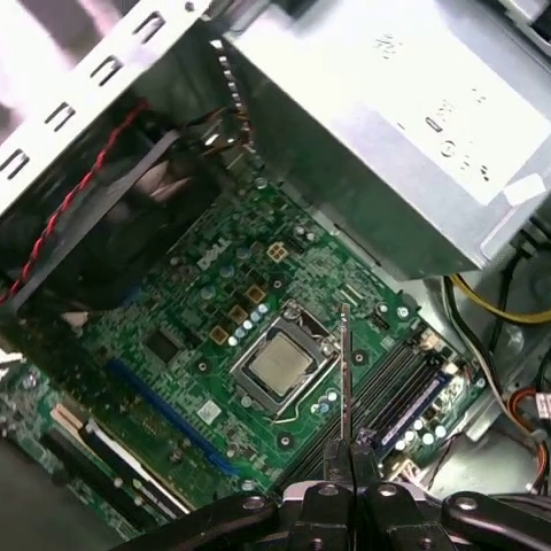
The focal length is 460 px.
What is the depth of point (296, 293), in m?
0.312
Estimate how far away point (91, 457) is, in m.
0.301
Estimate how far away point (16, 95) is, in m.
0.317
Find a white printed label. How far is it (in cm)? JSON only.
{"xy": [431, 86], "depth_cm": 17.5}
